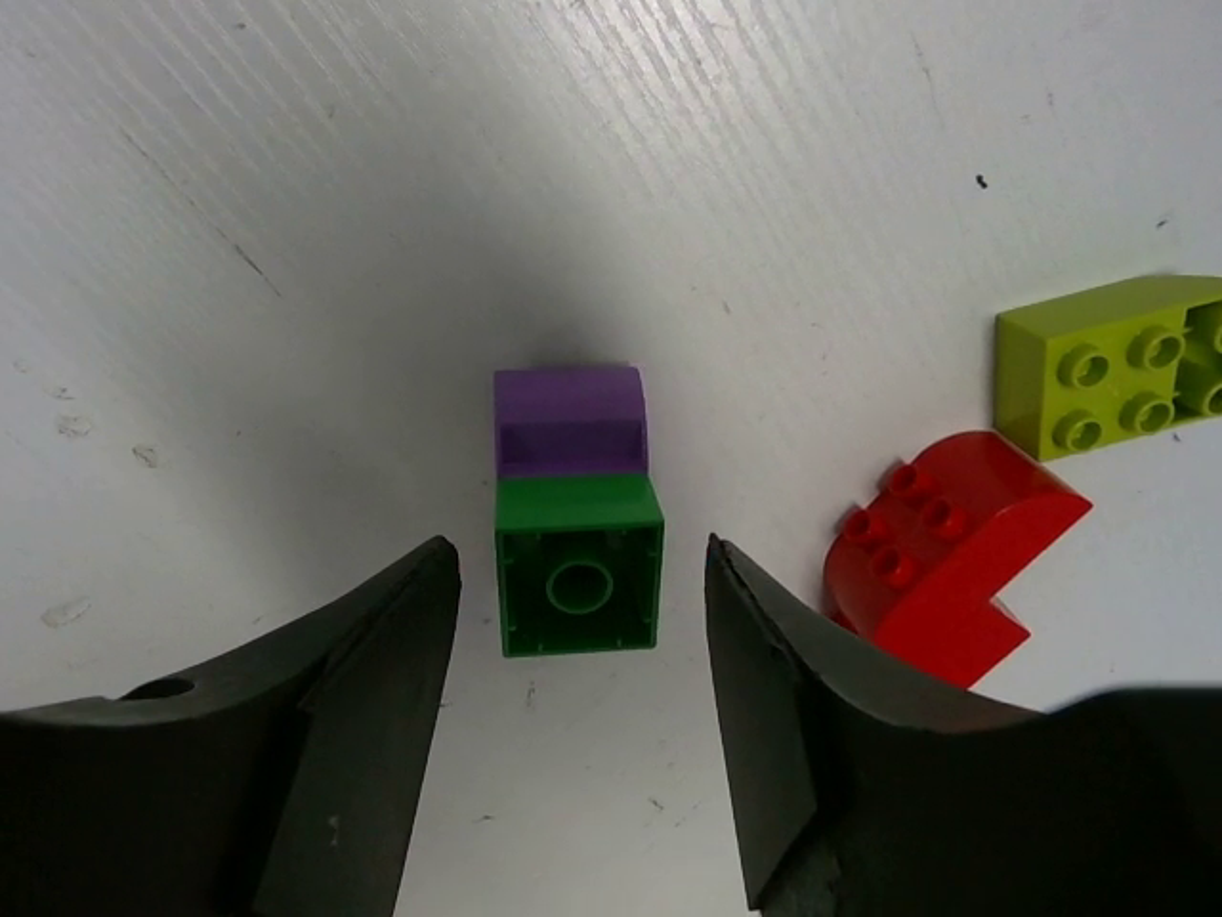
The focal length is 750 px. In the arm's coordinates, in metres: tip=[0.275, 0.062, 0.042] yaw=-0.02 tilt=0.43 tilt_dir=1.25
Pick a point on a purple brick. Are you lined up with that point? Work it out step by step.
Purple brick: at (566, 421)
Spot straight below the gripper: (580, 552)
Gap right in the image ≈ 0.000 m
Gap up in the image ≈ 0.023 m
Image right, in the arm's axes = (cos(yaw), sin(yaw)) = (cos(-0.02), sin(-0.02)) = (1.000, -0.020)
Image up, in the arm's axes = (-sin(yaw), cos(yaw)) = (0.020, 1.000)
Move = gap right × image right + gap up × image up = 0.000 × (1.000, -0.020) + 0.023 × (0.020, 1.000) = (0.000, 0.023) m
Goal = tip + move = (0.275, 0.062) + (0.000, 0.023) = (0.275, 0.085) m
Length of the move = √(0.000² + 0.023²) = 0.023 m
Lined up (within 0.02 m)? 0.023 ≥ 0.02, so no
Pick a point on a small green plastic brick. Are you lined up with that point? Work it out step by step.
Small green plastic brick: at (1110, 363)
Spot straight below the gripper: (580, 552)
Gap right in the image ≈ 0.115 m
Gap up in the image ≈ 0.032 m
Image right, in the arm's axes = (cos(yaw), sin(yaw)) = (cos(-0.02), sin(-0.02)) = (1.000, -0.020)
Image up, in the arm's axes = (-sin(yaw), cos(yaw)) = (0.020, 1.000)
Move = gap right × image right + gap up × image up = 0.115 × (1.000, -0.020) + 0.032 × (0.020, 1.000) = (0.116, 0.030) m
Goal = tip + move = (0.275, 0.062) + (0.116, 0.030) = (0.391, 0.092) m
Length of the move = √(0.116² + 0.030²) = 0.120 m
Lined up (within 0.02 m)? 0.120 ≥ 0.02, so no
